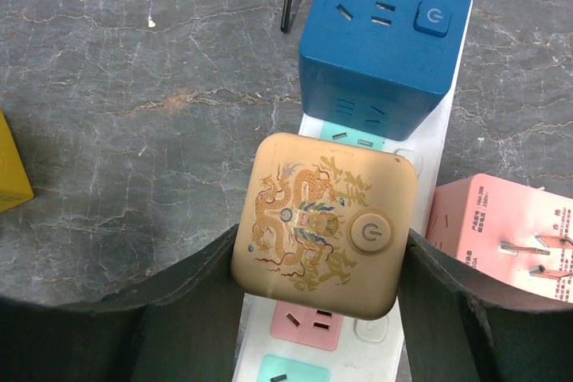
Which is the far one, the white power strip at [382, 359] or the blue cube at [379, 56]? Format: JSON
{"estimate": "white power strip"}
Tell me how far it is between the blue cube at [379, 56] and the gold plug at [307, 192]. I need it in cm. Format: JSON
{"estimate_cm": 5.8}
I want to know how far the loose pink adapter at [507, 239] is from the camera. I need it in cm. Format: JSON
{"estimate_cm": 14.8}
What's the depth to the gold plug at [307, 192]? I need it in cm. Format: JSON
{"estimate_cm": 11.1}
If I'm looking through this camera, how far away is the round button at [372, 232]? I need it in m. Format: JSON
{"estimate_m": 0.108}
